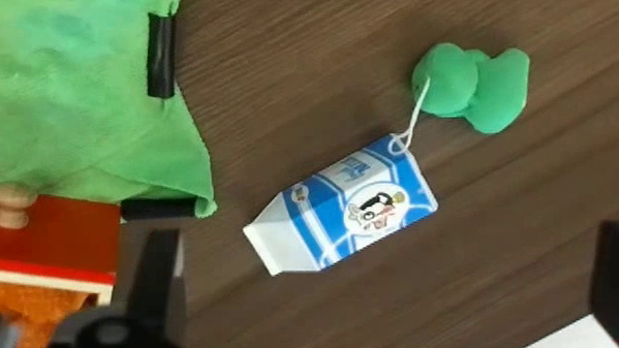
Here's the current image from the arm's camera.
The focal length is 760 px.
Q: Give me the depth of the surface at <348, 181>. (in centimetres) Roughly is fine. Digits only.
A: 45
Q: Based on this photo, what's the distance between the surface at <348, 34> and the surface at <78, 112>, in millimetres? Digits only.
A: 159
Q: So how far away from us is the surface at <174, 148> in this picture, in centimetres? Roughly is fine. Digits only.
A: 44
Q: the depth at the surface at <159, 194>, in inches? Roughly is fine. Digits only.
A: 18
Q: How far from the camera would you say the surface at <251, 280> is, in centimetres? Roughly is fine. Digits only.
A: 50
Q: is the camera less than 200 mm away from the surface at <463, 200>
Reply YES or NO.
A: NO
